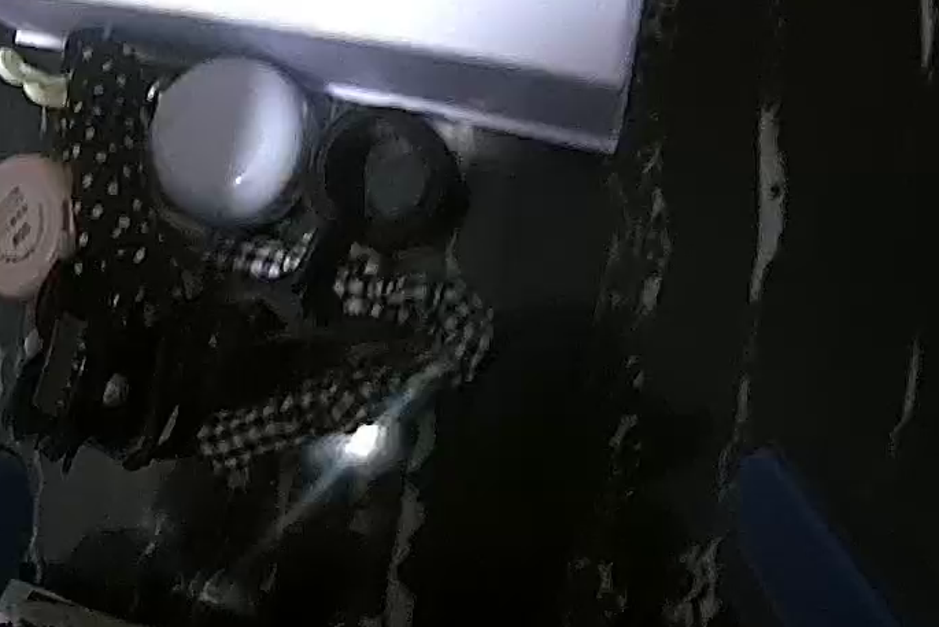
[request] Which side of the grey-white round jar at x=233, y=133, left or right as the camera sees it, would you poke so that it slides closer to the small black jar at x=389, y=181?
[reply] left
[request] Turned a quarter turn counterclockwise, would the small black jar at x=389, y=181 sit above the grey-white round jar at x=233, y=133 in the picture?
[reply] yes
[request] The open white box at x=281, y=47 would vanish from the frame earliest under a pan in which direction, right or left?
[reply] right
